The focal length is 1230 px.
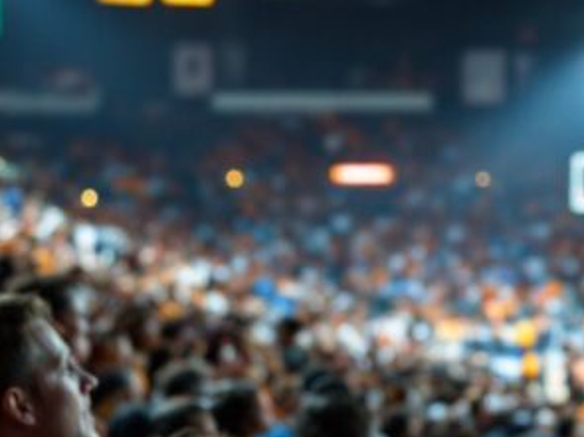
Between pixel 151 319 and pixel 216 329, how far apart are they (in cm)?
152

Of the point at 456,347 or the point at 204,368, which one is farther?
the point at 456,347

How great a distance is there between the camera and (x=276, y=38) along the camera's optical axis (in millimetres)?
28854

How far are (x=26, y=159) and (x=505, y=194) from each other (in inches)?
449

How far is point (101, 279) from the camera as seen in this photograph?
1386 cm

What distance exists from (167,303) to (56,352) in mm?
12037

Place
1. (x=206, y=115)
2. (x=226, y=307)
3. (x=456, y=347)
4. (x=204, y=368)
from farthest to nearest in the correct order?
(x=206, y=115)
(x=456, y=347)
(x=226, y=307)
(x=204, y=368)

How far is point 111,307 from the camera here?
10.7 metres

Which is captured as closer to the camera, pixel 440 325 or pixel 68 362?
pixel 68 362

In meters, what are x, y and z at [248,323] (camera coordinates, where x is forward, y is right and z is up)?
(13.38, -0.47, -1.14)

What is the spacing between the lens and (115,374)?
608cm

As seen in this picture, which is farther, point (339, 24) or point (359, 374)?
point (339, 24)

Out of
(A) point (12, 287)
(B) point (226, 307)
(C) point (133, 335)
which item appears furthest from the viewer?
(B) point (226, 307)

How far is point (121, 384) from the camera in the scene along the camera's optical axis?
19.9 ft

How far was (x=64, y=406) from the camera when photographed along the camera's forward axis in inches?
102

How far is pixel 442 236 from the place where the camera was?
28758 mm

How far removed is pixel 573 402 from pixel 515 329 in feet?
21.4

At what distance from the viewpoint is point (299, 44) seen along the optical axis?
95.6ft

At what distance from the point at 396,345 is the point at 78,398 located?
60.9ft

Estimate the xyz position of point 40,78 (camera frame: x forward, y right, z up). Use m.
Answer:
(27.07, -5.57, 3.14)

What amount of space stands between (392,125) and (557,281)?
236 inches

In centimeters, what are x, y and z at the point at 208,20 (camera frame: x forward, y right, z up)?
(2761, -186, 439)

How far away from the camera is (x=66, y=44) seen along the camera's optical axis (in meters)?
27.3
